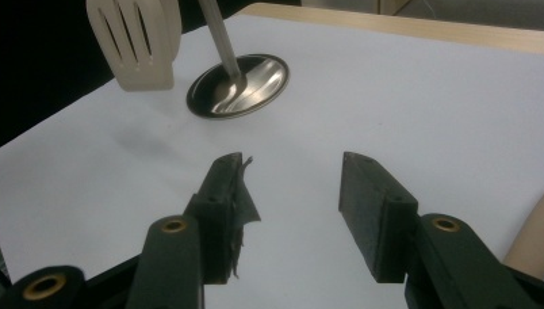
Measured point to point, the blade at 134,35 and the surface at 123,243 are 19 centimeters apart.
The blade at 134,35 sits 25 centimeters from the camera.
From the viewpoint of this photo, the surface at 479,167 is 23 centimeters away.
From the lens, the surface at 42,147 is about 42 centimeters away.
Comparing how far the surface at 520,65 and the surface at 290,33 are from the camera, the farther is the surface at 290,33.
